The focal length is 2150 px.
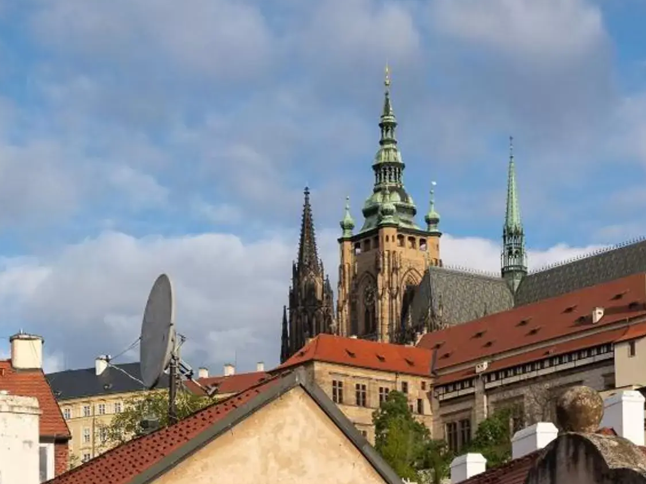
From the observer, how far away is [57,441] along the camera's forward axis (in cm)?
6336

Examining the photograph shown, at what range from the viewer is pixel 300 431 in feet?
69.0

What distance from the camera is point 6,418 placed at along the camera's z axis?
26431mm

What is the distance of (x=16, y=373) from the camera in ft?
228

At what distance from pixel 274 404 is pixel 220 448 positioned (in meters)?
0.76

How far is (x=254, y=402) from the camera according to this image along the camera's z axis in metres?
20.8

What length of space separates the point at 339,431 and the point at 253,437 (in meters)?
0.95

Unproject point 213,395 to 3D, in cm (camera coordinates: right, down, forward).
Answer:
(-363, 509, 7096)

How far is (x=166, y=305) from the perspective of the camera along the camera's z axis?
24484 millimetres

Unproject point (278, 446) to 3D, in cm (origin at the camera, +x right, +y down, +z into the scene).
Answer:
(-44, 200, 2088)

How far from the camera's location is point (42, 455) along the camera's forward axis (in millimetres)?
56144

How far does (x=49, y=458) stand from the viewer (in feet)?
200

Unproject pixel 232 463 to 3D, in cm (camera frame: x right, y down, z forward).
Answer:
(-87, 213, 2061)

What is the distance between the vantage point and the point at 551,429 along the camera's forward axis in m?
33.6
